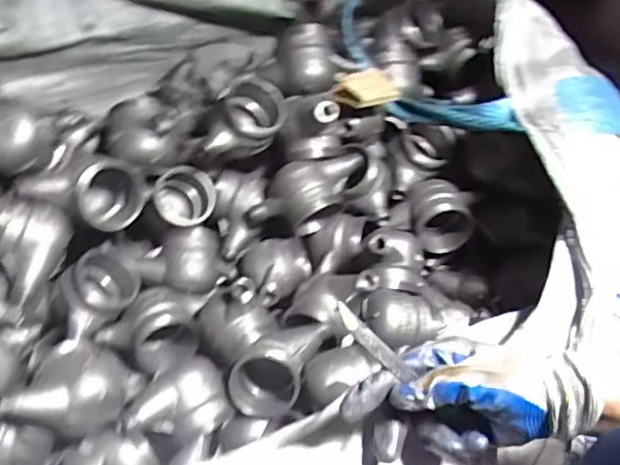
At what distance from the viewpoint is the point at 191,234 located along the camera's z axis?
75.5cm

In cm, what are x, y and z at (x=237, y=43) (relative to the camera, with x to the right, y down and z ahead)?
(-15.9, -41.4, 125.8)

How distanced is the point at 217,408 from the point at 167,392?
0.187 feet

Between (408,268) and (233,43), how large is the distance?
0.749 metres

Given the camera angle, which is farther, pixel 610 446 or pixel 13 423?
pixel 13 423

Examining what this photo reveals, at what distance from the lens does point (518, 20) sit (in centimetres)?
74.9

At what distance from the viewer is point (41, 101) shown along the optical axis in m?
1.215

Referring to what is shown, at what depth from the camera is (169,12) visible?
3.732ft

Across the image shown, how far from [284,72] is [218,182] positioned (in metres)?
0.175

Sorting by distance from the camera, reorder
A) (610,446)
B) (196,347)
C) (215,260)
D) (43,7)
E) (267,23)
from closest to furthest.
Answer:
1. (610,446)
2. (196,347)
3. (215,260)
4. (43,7)
5. (267,23)

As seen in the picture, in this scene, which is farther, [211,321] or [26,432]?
[211,321]

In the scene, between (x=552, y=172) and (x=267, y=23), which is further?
(x=267, y=23)

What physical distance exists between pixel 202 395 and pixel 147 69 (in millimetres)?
879

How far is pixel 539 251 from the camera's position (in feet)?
2.572

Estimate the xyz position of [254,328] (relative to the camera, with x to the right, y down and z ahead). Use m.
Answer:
(-0.065, 0.114, 0.683)

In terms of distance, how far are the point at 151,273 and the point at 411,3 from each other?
0.569 meters

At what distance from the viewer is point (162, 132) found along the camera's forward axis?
688 mm

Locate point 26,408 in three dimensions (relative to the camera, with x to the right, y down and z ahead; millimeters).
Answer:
(-278, 172, 563)

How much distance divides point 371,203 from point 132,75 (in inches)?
29.53

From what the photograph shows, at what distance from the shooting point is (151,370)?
70.1 cm

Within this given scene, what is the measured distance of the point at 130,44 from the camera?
1.194 metres

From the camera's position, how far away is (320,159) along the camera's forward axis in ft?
2.466

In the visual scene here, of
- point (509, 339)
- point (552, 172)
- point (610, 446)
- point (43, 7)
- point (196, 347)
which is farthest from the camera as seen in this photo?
point (43, 7)
